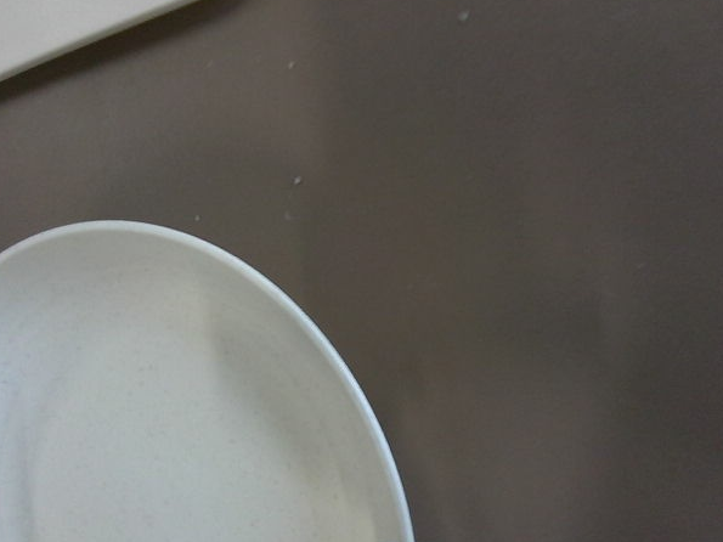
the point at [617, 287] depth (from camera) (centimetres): 19.4
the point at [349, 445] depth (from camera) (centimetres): 18.4
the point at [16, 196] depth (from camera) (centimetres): 32.7
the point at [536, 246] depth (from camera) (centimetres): 20.5
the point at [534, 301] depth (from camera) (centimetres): 20.7
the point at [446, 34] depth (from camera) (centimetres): 21.3
